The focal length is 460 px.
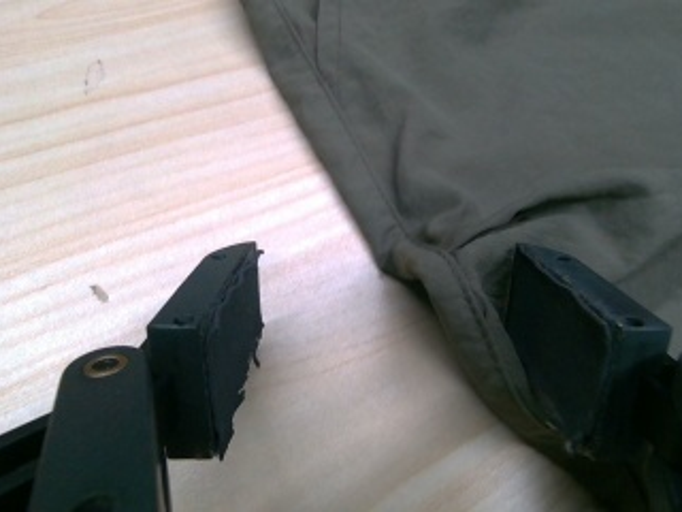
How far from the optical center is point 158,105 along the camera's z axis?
15.1cm

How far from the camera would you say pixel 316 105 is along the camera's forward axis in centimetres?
15.0

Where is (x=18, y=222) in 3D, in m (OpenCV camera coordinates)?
(-0.086, -0.009, 0.123)

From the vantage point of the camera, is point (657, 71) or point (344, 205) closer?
point (344, 205)

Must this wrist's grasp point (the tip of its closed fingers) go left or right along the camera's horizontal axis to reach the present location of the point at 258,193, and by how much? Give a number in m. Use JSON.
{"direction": "left", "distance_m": 0.036}

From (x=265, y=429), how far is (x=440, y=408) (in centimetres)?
4.1

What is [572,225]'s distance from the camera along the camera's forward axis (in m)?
0.123

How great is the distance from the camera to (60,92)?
5.89 inches

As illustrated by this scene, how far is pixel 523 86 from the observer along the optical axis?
0.165 metres

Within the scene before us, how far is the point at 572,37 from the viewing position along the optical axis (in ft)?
0.593

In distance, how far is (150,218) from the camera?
0.420 feet

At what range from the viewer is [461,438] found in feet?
0.345

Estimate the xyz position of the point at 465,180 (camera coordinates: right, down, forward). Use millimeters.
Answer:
(36, -22, 131)

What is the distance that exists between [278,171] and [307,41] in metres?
0.056

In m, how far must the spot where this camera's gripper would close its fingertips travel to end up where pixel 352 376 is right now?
0.024

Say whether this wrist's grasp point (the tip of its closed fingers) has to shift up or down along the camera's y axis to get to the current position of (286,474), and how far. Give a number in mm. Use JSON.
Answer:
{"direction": "down", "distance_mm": 40}

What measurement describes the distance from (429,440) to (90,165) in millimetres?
120

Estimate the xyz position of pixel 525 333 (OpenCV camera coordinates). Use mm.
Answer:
(37, 16, 93)

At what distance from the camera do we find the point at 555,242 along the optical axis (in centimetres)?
11.7

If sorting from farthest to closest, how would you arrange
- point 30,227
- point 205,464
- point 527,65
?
point 527,65
point 30,227
point 205,464

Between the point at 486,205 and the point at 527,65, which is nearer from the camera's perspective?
the point at 486,205

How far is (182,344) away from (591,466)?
78 millimetres

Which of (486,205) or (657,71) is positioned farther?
(657,71)

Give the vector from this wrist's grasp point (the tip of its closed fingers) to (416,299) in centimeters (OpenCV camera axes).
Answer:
(0.8, 0.5, 0.7)

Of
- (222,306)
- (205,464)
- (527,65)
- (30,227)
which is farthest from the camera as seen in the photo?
(527,65)

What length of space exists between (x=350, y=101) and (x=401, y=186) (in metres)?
0.043

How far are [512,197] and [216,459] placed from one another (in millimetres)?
100
